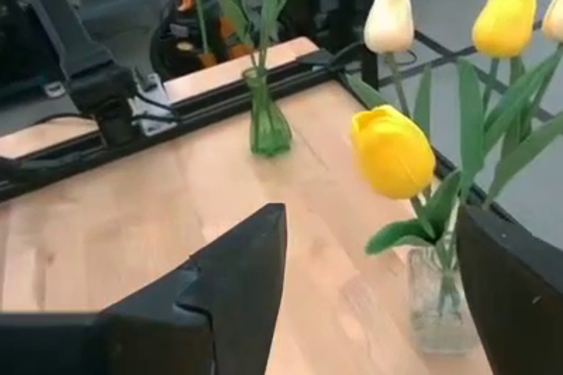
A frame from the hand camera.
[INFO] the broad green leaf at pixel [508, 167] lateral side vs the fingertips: right
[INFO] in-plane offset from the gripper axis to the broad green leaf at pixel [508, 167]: 11.3 cm to the right; 7.3 cm down
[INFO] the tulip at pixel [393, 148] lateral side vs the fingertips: right
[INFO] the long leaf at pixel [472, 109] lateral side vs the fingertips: right
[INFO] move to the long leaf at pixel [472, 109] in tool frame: 8.1 cm to the right; 3.0 cm down; 19.3 cm forward
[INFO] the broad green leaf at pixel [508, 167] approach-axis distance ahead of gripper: 19.7 cm
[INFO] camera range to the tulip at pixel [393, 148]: 19.2 cm
